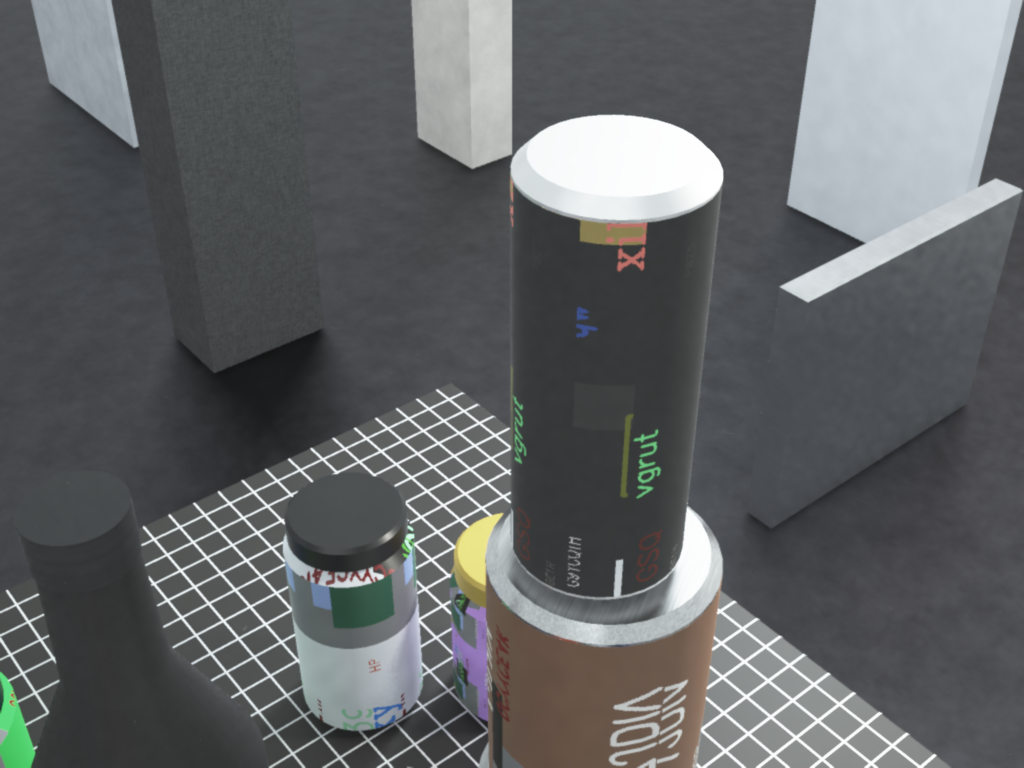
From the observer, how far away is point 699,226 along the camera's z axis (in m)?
0.31

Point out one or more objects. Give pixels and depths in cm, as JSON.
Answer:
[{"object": "jar", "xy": [354, 599], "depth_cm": 59.1}]

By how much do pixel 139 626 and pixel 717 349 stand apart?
7.111 feet

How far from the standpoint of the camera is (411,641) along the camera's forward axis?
63.3 centimetres

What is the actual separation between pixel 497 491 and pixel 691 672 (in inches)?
16.23

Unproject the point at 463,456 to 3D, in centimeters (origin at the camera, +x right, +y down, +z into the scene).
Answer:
(-3.1, 4.7, 82.9)

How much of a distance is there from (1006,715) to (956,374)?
675mm

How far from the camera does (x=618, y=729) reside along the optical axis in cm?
39.4

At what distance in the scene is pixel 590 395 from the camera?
0.33 meters

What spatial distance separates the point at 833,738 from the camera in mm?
649

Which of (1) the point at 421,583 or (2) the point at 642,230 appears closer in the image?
(2) the point at 642,230

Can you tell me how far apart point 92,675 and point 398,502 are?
254mm

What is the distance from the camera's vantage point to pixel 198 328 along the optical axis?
93.26 inches

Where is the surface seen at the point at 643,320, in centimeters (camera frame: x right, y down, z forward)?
(3.3, -1.6, 31.7)

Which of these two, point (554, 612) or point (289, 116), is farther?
point (289, 116)

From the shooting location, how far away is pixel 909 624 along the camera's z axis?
6.204 feet

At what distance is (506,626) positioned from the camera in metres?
0.39

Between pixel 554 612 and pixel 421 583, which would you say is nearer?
pixel 554 612
